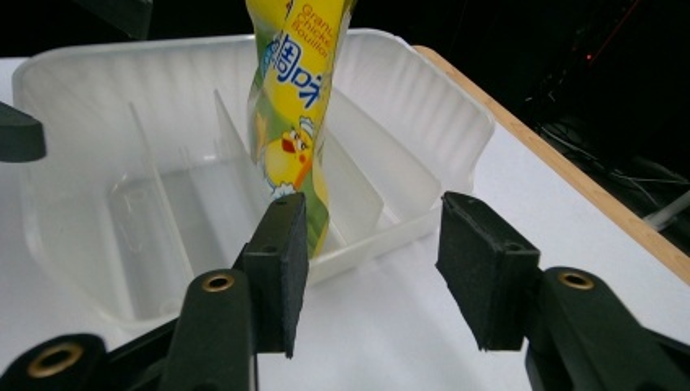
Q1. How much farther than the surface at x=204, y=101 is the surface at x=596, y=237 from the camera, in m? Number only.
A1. 0.058

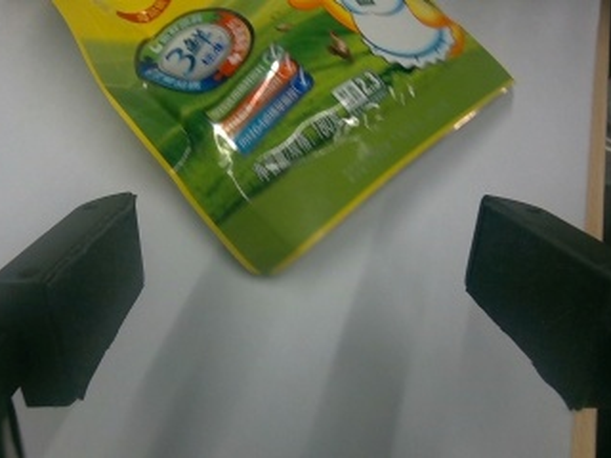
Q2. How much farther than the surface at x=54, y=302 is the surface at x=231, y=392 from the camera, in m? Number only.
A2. 0.047

